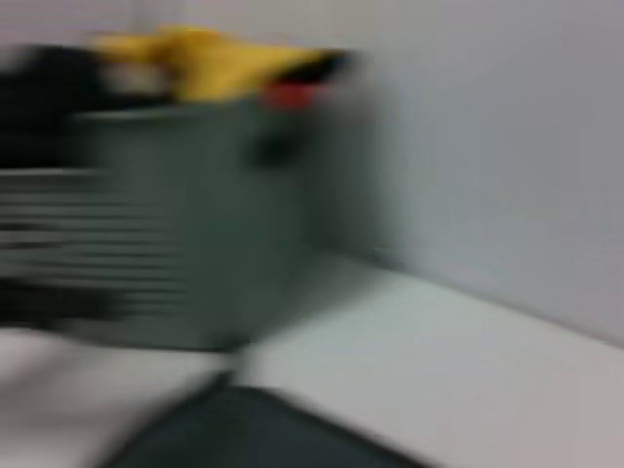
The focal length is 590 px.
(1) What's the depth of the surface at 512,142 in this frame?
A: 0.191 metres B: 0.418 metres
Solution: B
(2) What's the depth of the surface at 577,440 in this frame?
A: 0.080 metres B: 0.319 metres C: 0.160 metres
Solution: B
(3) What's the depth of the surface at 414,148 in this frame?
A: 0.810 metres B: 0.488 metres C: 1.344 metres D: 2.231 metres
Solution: B
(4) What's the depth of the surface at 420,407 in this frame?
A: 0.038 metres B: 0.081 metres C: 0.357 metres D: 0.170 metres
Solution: C
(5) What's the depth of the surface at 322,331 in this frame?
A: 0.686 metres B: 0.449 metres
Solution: B
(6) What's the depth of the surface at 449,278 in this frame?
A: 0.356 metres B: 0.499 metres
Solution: B
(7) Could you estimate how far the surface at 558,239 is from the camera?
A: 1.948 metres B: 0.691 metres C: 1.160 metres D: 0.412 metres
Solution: D
